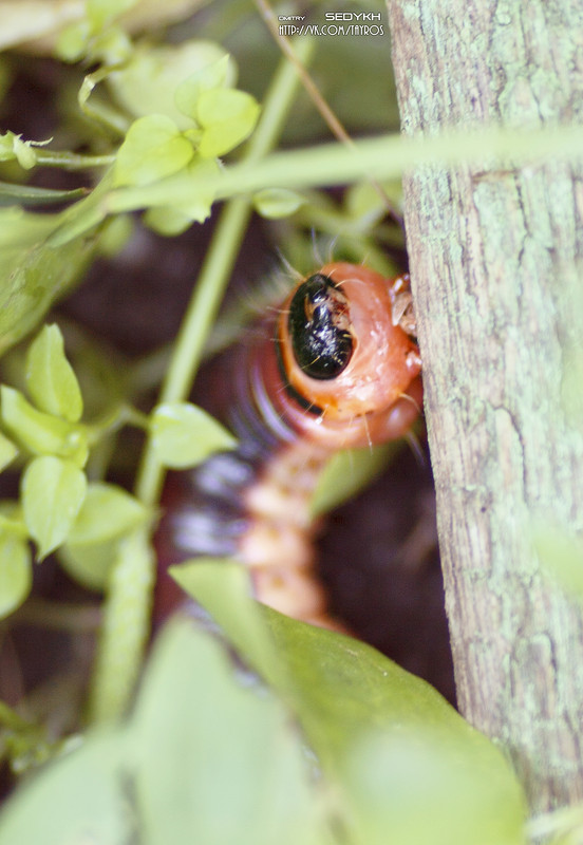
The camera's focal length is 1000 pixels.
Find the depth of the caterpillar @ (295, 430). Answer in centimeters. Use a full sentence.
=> The distance between the camera and the caterpillar @ (295, 430) comes out to 7.8 centimeters.
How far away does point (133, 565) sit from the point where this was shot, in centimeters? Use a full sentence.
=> Point (133, 565) appears at a camera distance of 7.5 centimeters.
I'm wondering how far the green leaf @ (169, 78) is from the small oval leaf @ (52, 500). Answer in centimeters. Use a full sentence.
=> Between the small oval leaf @ (52, 500) and the green leaf @ (169, 78), the distance is 3.2 centimeters.
